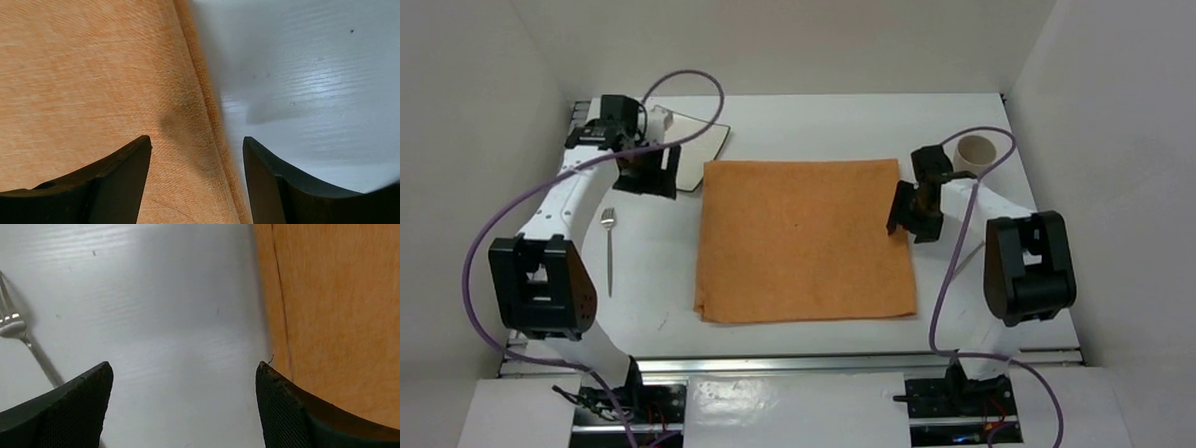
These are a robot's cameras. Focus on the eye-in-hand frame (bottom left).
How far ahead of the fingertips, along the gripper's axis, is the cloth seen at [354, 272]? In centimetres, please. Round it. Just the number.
12
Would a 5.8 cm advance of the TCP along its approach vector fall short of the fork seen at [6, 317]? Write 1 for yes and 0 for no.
1
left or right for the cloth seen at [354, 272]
right
